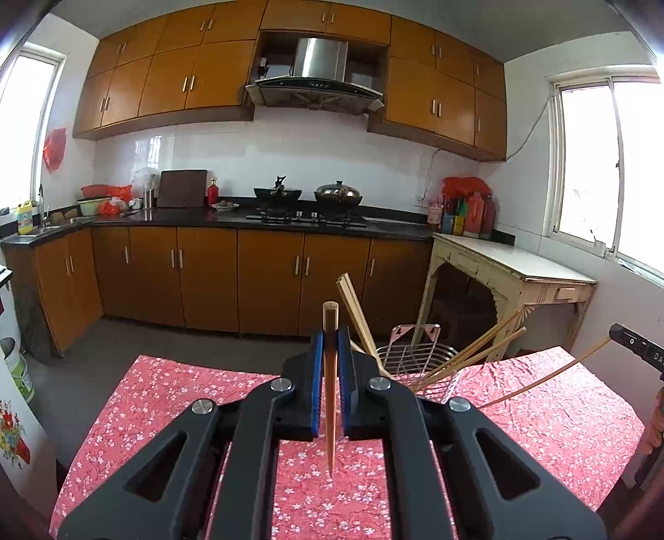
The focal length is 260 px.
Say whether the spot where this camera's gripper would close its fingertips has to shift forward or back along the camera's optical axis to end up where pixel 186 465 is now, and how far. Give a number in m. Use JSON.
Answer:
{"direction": "back", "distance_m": 0.092}

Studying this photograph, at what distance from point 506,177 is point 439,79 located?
936mm

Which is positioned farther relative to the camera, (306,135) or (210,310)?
(306,135)

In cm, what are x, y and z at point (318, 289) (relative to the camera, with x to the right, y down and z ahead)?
(-7.3, 11.5, 149.6)

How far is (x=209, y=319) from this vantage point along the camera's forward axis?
4.797 ft

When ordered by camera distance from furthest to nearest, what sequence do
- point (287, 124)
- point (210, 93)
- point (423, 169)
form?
1. point (423, 169)
2. point (287, 124)
3. point (210, 93)

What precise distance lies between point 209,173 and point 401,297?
5.420ft

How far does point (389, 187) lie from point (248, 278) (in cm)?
127.4

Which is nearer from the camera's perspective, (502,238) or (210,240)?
(210,240)

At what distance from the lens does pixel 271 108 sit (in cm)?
161.0

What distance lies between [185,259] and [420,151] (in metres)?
1.901

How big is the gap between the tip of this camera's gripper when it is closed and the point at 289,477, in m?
0.273

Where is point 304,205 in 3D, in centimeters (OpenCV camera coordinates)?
(-18.1, -44.0, 170.3)

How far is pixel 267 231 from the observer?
52.87 inches

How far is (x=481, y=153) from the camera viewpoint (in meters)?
1.640

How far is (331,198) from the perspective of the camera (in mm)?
1542

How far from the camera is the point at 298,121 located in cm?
167.1

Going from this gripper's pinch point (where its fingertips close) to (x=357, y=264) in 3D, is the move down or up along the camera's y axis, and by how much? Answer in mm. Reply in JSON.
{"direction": "up", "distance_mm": 68}

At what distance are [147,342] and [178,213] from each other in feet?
2.844

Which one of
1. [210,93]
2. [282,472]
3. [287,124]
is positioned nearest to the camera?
[282,472]

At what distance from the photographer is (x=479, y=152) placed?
162.7cm

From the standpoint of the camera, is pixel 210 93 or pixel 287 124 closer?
pixel 210 93

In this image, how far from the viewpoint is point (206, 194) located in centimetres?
169.5

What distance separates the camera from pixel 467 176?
1.977 m

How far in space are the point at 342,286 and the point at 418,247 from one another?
130.4 cm

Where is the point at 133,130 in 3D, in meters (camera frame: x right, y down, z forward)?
(-1.643, -1.155, 1.403)

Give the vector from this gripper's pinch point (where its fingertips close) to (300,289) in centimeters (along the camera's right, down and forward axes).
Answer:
(-18.1, 7.9, 135.1)
